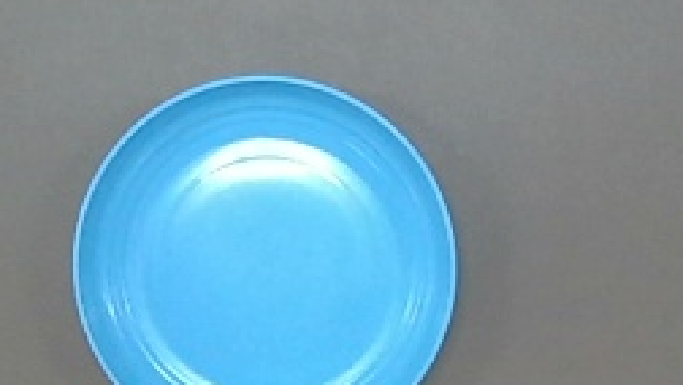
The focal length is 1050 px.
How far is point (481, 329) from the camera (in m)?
0.570
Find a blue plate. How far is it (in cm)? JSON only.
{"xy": [261, 245], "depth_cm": 55.9}
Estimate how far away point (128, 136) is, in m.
0.537
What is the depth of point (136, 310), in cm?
55.8
